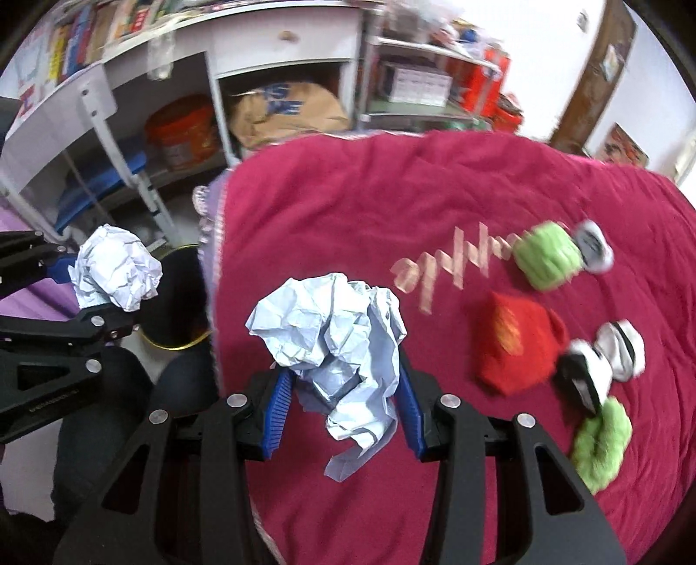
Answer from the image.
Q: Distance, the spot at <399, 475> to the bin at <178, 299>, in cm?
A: about 67.6 cm
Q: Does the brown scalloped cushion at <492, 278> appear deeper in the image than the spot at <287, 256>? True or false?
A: brown scalloped cushion not found
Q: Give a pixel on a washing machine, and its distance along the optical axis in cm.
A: no washing machine in view
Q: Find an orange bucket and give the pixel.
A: <182, 130>
